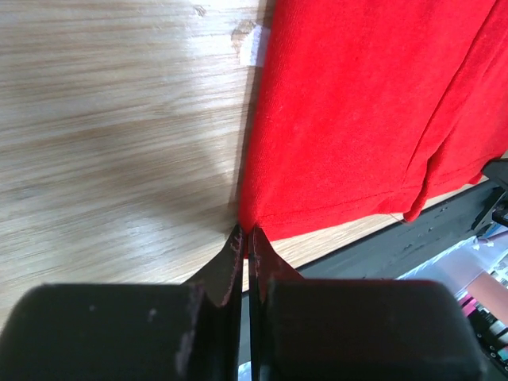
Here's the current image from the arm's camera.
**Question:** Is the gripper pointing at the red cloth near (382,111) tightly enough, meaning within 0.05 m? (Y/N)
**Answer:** N

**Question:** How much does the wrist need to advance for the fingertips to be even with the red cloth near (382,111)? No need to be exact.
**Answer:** Around 0.04 m to go.

